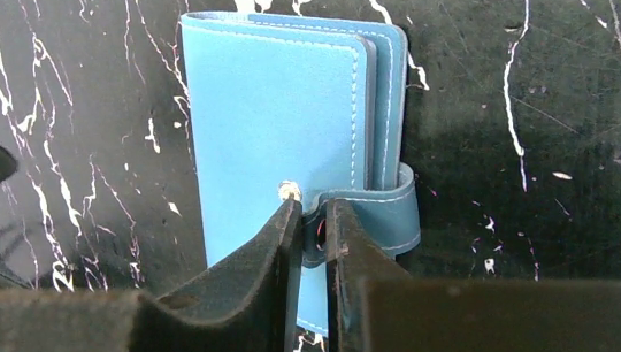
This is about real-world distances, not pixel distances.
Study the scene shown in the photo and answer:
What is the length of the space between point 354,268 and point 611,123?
0.247 ft

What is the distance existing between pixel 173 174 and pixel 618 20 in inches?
7.13

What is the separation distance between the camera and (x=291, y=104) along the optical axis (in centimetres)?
14.8

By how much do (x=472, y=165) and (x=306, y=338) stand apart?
11.0 cm

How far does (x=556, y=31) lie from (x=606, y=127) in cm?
2.6

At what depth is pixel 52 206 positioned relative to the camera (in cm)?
31.1

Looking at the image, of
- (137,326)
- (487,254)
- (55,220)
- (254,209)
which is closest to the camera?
(137,326)

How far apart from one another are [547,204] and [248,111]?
0.093 metres

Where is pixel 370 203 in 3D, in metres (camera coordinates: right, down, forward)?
(0.017, 0.008, 0.143)

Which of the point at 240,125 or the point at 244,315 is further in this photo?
the point at 240,125

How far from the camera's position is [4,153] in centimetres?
22.8

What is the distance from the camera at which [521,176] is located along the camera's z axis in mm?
133

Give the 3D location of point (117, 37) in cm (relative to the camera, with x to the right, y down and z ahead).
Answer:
(-8.3, -6.0, 21.8)

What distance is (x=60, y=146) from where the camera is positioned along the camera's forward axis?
0.280 metres

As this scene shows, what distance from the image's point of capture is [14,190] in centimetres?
33.8

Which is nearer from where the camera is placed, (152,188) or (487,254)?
(487,254)

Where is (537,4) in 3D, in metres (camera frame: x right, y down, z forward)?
(0.055, -0.042, 0.116)

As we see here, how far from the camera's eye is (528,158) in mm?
130

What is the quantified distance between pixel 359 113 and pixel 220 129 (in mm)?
56

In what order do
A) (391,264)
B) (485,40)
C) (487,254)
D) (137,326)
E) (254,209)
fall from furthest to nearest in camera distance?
(254,209)
(487,254)
(485,40)
(391,264)
(137,326)

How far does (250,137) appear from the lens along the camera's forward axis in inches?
6.47

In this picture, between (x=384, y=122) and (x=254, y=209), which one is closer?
(x=384, y=122)

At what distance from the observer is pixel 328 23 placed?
150mm
